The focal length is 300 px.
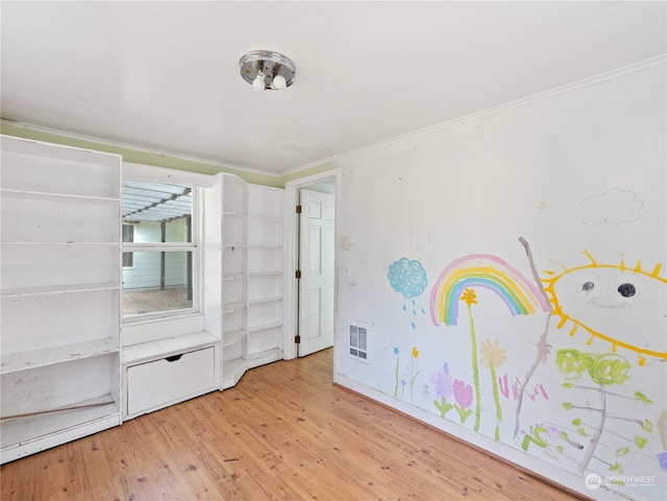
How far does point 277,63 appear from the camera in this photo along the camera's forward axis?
1.51m

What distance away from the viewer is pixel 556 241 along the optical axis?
1.81 m

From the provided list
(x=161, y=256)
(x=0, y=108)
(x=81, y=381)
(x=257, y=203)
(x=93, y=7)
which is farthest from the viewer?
(x=257, y=203)

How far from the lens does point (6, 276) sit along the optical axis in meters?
2.21

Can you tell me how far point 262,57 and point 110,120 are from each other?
1.54 m

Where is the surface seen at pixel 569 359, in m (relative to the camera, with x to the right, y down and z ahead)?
(1.38, 0.64, 1.77)

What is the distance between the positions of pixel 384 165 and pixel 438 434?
2236mm

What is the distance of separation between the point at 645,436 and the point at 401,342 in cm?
146

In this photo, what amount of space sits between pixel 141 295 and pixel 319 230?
2133 millimetres

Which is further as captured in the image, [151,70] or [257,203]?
[257,203]

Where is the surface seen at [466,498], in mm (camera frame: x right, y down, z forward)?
(756, 1408, 1720)

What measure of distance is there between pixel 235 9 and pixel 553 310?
2250 mm

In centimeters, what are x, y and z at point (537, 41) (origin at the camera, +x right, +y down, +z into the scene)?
(93, -95, 137)

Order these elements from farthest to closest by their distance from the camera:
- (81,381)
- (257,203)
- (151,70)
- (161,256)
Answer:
(257,203)
(161,256)
(81,381)
(151,70)

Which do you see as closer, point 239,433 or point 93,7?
point 93,7

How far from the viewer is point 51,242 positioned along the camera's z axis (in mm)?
2107

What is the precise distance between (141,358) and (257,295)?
1410 mm

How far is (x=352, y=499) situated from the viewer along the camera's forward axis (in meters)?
1.72

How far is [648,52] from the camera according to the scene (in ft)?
4.80

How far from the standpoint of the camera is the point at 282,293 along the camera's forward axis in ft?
12.6

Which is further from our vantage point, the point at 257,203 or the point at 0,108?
the point at 257,203

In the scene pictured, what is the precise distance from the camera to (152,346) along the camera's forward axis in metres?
2.79

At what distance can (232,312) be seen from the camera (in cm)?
337
